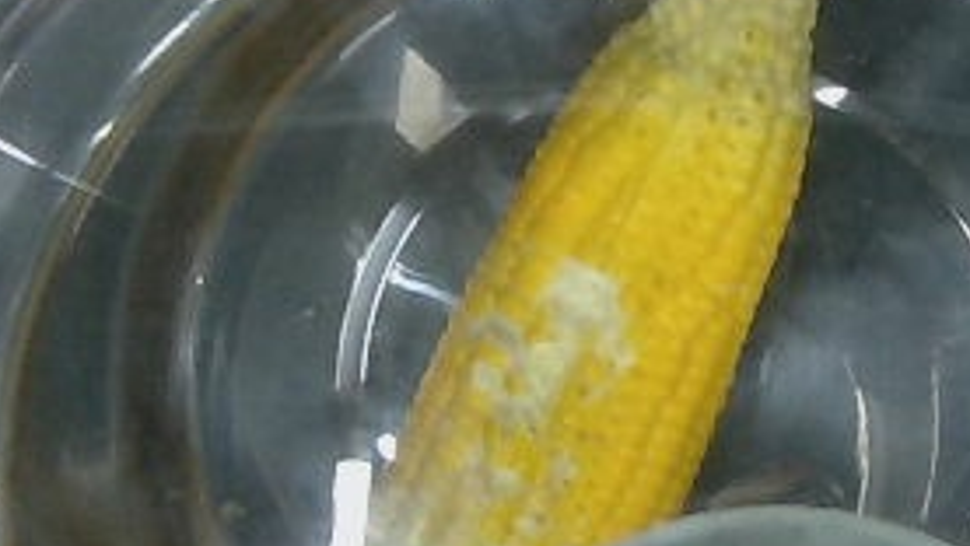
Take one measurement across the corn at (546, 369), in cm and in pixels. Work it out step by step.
Real span ≈ 4.5 cm
Edge pixels: (450, 327), (706, 439)
Span in the image = √((706 − 450)² + (439 − 327)²) = 279 px
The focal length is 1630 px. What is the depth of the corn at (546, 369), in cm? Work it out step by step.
Depth = focal length × real span / span in the image = 1630 × 4.5 / 279 = 26.3 cm
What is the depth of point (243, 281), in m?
0.257
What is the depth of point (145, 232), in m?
0.238
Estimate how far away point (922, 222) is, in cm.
29.9
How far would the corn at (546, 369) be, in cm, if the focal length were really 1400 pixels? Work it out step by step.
Depth = focal length × real span / span in the image = 1400 × 4.5 / 279 = 22.6 cm
